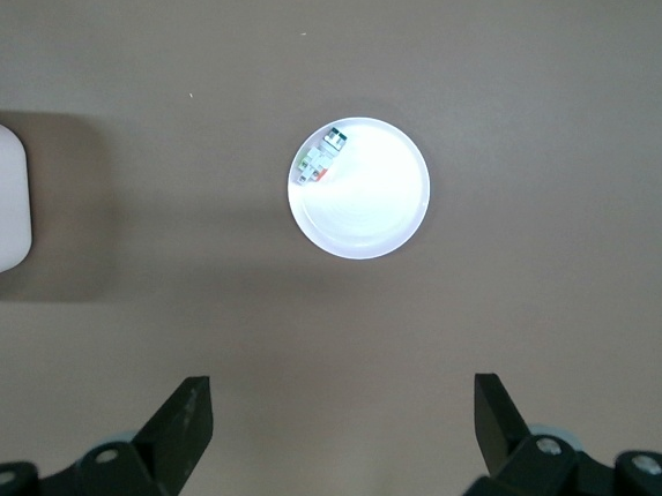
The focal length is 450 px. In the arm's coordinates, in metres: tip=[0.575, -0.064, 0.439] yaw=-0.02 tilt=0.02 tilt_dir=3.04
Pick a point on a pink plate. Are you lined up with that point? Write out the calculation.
Pink plate: pixel (376, 208)
Spot straight below the gripper: (368, 228)
Offset right in the picture ≈ 0.010 m
Offset up in the picture ≈ 0.026 m
Picture right, in the arm's axes = (cos(yaw), sin(yaw)) = (cos(-0.02), sin(-0.02)) = (1.000, -0.020)
Picture up, in the arm's axes = (-sin(yaw), cos(yaw)) = (0.020, 1.000)
Move = offset right × picture right + offset up × picture up = 0.010 × (1.000, -0.020) + 0.026 × (0.020, 1.000) = (0.011, 0.026) m
Goal = tip + move = (0.575, -0.064) + (0.011, 0.026) = (0.586, -0.038) m
Length of the move = √(0.011² + 0.026²) = 0.028 m
Lined up (within 0.02 m)? 0.028 ≥ 0.02, so no
